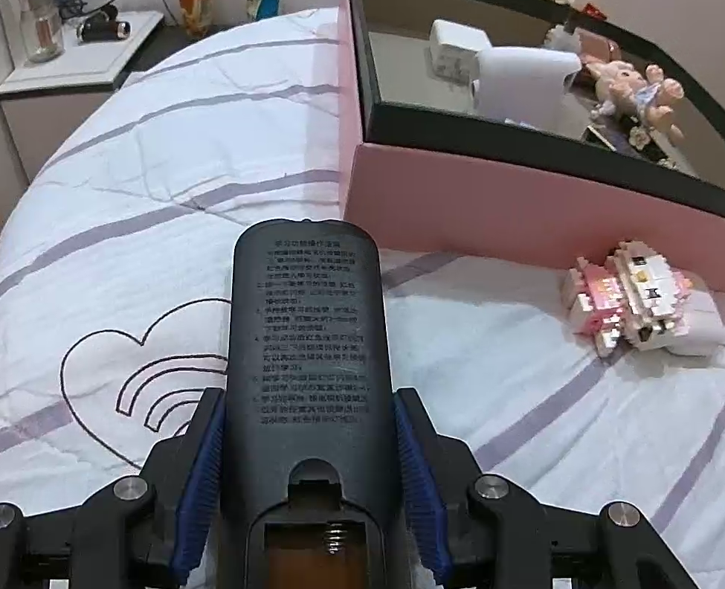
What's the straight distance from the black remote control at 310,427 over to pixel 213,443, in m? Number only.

0.023

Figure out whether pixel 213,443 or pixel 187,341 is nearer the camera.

pixel 213,443

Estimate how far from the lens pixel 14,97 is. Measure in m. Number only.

0.675

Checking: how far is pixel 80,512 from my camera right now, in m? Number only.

0.062

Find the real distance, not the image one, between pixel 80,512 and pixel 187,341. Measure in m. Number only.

0.071

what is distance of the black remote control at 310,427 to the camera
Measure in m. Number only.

0.104

